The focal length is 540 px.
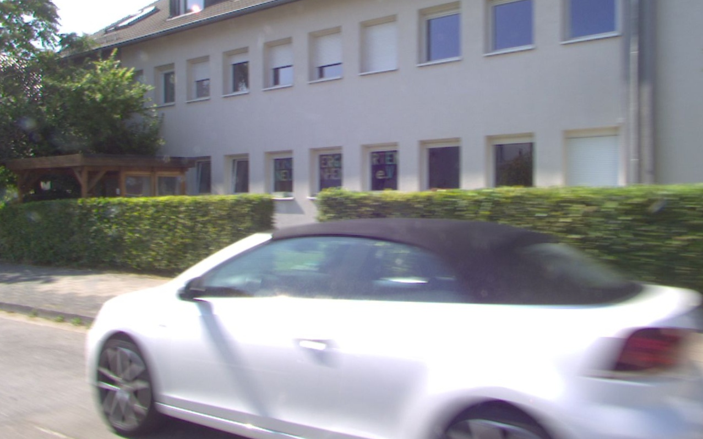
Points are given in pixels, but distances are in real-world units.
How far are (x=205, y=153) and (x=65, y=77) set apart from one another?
5742 mm

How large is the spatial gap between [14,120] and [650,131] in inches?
635

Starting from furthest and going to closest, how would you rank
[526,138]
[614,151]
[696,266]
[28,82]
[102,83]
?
[102,83] → [28,82] → [526,138] → [614,151] → [696,266]

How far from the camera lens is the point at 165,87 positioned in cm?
1843

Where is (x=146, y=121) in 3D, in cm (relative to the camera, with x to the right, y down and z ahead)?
(-698, -321, 1848)

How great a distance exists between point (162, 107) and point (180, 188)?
2.85m

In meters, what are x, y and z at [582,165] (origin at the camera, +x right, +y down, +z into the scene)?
(4.77, -1.08, 11.05)

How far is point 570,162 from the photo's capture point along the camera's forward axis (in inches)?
439

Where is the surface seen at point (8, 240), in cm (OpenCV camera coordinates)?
(-858, 49, 1372)

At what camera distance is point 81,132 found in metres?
17.0

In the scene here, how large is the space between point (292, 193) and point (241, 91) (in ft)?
12.1

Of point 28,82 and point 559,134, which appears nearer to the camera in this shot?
point 559,134

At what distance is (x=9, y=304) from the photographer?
27.5 feet

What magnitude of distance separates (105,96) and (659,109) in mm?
13428

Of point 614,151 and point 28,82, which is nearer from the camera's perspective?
point 614,151

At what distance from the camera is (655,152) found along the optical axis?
1000 centimetres

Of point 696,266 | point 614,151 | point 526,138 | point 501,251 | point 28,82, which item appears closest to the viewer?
point 501,251

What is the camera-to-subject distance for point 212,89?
16675 mm

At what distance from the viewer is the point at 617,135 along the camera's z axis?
1064cm

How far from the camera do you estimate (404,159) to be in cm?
1303

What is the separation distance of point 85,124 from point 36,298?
7.78 meters

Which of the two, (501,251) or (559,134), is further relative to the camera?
(559,134)

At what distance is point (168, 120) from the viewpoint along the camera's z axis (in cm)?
1791
